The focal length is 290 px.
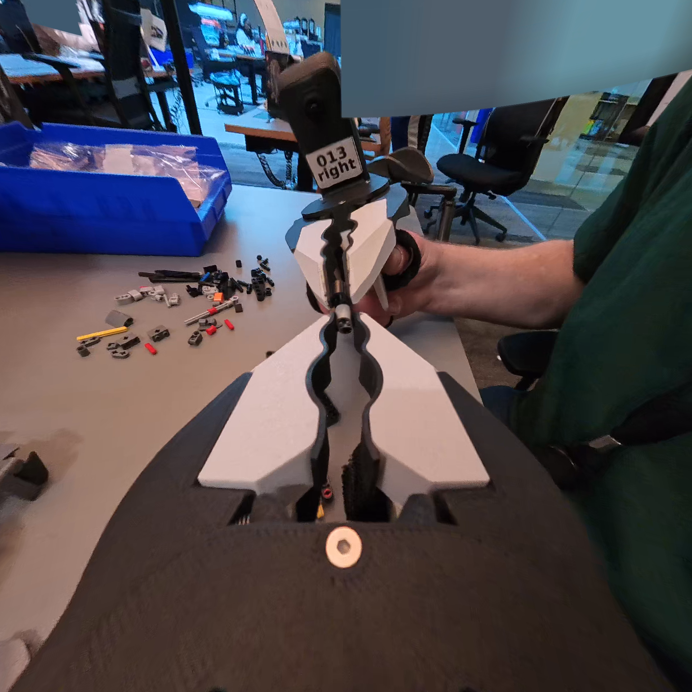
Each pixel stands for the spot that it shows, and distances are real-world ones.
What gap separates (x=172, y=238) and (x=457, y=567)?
44.3cm

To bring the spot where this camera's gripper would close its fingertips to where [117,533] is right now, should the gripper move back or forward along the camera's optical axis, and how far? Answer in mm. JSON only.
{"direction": "back", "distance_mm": 97}

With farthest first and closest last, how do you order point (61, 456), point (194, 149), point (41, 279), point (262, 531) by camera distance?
1. point (194, 149)
2. point (41, 279)
3. point (61, 456)
4. point (262, 531)

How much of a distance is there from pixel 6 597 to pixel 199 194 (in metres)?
0.471

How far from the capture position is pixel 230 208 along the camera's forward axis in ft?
1.727

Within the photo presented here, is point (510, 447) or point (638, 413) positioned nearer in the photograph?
point (510, 447)

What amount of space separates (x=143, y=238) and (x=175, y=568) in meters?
0.435

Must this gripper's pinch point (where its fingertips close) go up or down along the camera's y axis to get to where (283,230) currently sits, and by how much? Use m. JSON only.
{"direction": "up", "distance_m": 0.177}

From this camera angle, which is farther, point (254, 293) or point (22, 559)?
point (254, 293)

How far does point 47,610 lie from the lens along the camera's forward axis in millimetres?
149

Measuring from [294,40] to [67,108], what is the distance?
4.290m

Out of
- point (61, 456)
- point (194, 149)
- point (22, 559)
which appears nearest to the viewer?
point (22, 559)

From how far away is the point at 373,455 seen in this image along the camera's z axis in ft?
0.228

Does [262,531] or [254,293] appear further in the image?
[254,293]

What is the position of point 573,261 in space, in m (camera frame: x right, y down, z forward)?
(0.235, -0.087, 0.300)

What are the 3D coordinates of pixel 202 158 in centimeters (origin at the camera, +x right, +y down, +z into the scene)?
(-23.5, -30.8, 47.6)

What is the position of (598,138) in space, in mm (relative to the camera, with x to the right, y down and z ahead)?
(3149, -2591, 3626)

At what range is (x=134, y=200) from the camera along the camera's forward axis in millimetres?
333

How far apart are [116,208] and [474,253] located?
40.6 cm

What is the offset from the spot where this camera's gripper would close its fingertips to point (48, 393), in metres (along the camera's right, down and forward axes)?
(-0.241, 0.054, 0.084)

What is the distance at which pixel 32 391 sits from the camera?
0.236 m

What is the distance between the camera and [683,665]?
146 millimetres

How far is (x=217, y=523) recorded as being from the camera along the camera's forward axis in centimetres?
5.6

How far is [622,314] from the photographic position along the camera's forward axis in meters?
0.193

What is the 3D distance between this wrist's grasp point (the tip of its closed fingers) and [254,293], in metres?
0.238

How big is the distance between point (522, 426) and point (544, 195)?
4.075 m

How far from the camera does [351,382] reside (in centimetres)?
27.2
